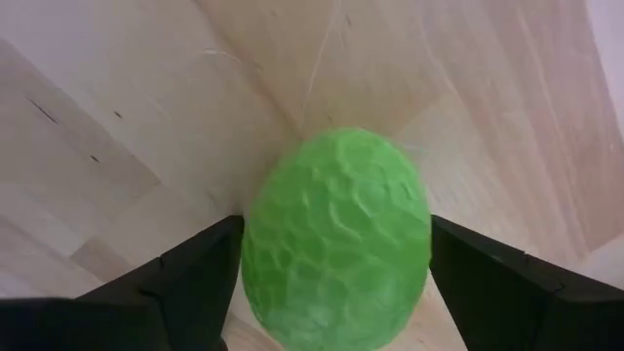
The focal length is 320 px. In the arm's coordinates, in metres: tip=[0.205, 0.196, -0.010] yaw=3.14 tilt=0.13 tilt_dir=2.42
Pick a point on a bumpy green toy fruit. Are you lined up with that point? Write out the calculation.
Bumpy green toy fruit: at (337, 241)
Where the gripper would land: (340, 228)
Error right in the image ≈ -0.006 m
Error up in the image ≈ 0.015 m (measured in the arm's xy plane; from this camera angle, the point appears below the landing spot)
Image right, in the arm's axes = (cos(yaw), sin(yaw)) = (cos(3.14), sin(3.14)) = (-1.000, 0.002)
Image up, in the arm's axes = (-sin(yaw), cos(yaw)) = (-0.002, -1.000)
Move = error right × image right + error up × image up = -0.006 × (-1.000, 0.002) + 0.015 × (-0.002, -1.000) = (0.006, -0.015) m
Goal = tip + move = (0.205, 0.196) + (0.006, -0.015) = (0.211, 0.181) m
Length of the move = √(0.006² + (-0.015)²) = 0.016 m
Lined up (within 0.02 m)? 0.016 < 0.02, so yes
